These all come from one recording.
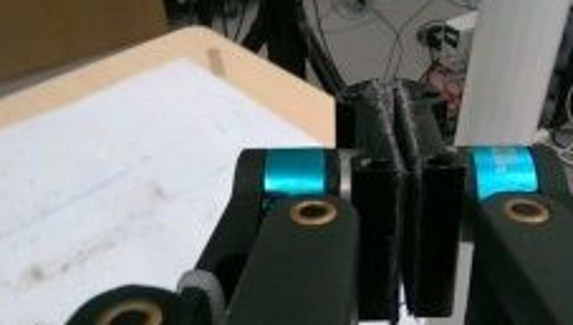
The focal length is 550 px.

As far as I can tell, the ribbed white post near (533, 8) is 0.11 m from the camera.
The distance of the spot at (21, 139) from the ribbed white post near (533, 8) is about 0.48 m.
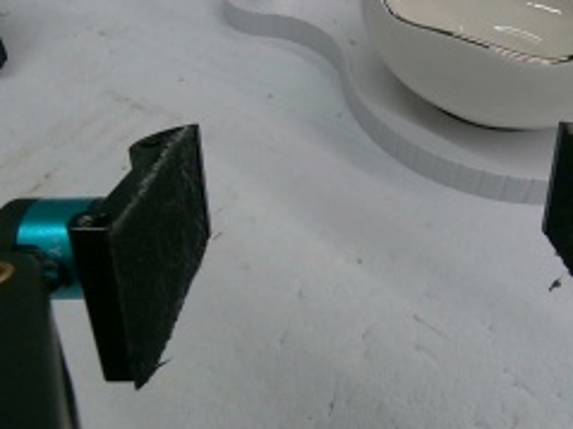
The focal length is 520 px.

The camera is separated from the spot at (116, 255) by 0.08 m.
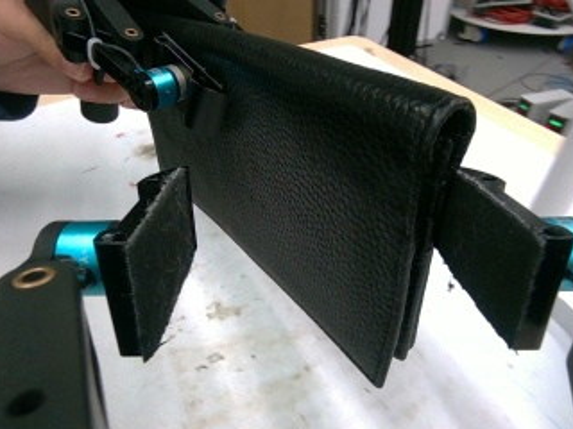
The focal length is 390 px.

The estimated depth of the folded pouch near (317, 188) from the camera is 0.12 m.
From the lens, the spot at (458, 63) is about 2.26 m away.
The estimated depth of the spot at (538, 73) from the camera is 2.11 m.
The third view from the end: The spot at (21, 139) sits 0.50 m from the camera.
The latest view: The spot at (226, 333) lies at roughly 0.23 m from the camera.
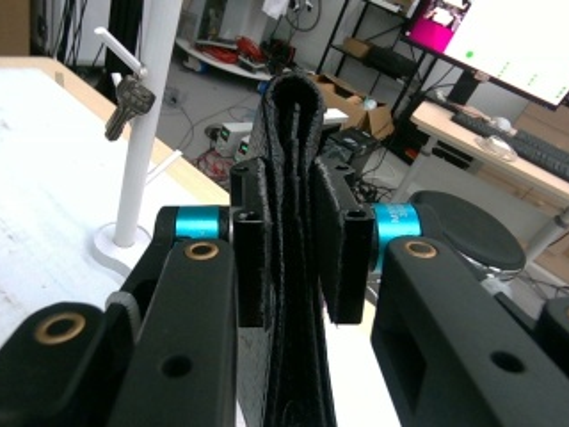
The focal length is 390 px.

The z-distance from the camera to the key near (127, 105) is 0.28 m.
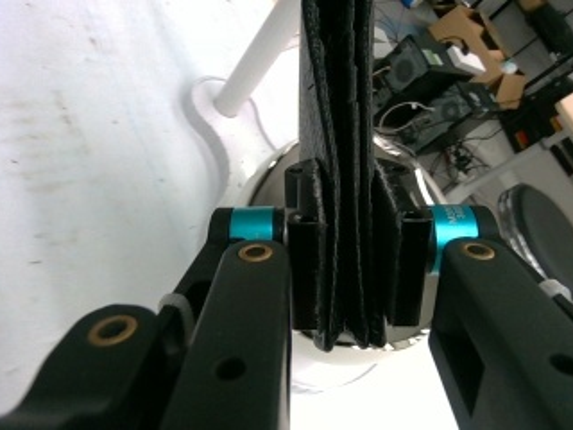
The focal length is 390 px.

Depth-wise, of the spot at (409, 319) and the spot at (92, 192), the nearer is the spot at (409, 319).
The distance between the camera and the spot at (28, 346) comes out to 0.19 m.
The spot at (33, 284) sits 0.20 m from the camera.
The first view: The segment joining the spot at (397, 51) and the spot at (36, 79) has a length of 1.19 m.
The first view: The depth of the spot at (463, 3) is 2.16 m.
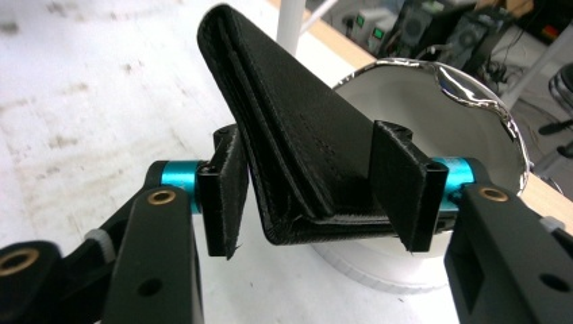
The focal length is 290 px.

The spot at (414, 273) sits 0.21 m from the camera.
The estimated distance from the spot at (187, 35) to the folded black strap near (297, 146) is 0.35 m.
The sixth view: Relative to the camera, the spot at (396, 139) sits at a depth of 0.09 m.
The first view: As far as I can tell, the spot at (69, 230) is 0.41 m from the camera.
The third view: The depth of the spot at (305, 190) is 0.13 m.
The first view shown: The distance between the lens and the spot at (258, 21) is 1.49 m.
